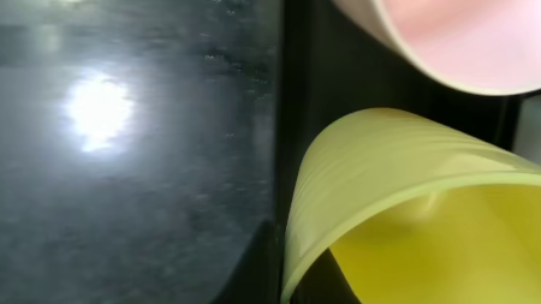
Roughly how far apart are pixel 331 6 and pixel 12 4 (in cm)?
13.1

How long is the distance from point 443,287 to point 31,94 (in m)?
0.178

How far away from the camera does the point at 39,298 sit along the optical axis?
0.665 ft

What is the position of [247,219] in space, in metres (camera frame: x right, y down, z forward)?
(-0.012, 0.034, 0.201)

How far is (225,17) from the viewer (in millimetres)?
163

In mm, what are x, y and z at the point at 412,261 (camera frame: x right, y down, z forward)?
(52, 40, 145)

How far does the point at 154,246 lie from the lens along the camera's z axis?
20.0 centimetres

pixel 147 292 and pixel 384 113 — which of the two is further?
pixel 147 292

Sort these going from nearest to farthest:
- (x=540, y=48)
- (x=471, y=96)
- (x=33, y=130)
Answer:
(x=540, y=48), (x=33, y=130), (x=471, y=96)

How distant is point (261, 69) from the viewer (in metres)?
0.173

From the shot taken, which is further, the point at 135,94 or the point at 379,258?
the point at 135,94

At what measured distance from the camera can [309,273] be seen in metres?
0.078

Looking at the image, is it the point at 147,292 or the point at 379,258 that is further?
the point at 147,292

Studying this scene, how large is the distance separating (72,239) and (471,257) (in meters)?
0.175

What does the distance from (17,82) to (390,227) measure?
166 millimetres

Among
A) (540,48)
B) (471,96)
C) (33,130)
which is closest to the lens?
(540,48)

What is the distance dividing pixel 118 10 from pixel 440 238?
0.507 ft

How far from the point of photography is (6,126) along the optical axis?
0.552 ft

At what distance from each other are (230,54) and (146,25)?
37mm

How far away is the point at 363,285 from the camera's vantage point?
0.140 m

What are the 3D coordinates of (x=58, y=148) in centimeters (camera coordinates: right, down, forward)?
(-9.6, -0.2, 17.5)

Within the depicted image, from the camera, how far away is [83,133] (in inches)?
6.84

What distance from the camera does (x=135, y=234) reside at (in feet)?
0.644
